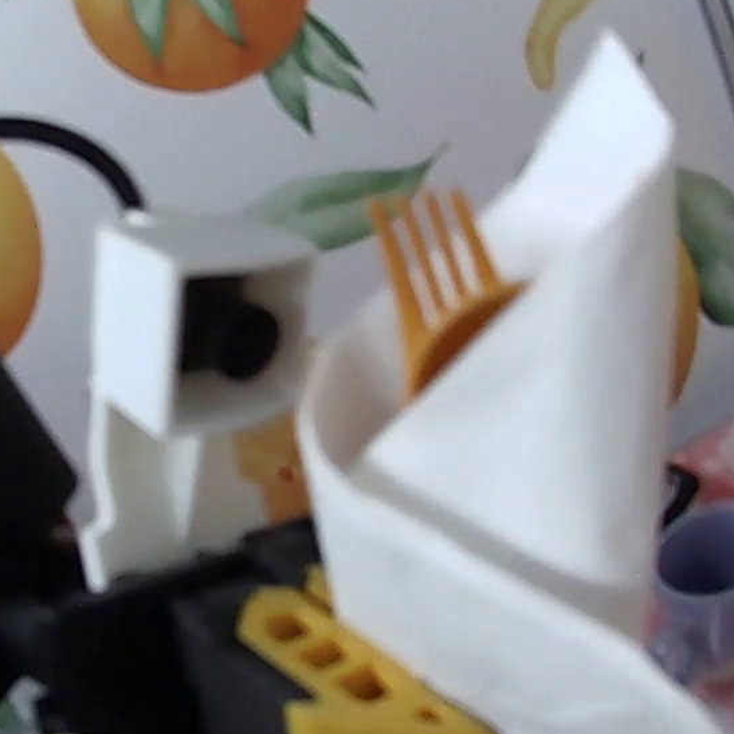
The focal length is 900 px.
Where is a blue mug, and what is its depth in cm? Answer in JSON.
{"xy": [723, 558], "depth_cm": 52.2}
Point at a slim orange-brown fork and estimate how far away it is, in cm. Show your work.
Location: (455, 277)
Endpoints: (395, 298), (500, 276)
Size in the image = √((500 - 395)² + (298 - 276)²) = 107 px
True size ≈ 1.8 cm
Distance from the camera = focal length · true size / size in the image = 900 · 1.8 / 107 = 15.1 cm
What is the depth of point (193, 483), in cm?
21.4
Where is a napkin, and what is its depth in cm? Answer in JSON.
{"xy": [491, 510], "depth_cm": 13.3}
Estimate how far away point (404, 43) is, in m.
0.679
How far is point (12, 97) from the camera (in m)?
0.655
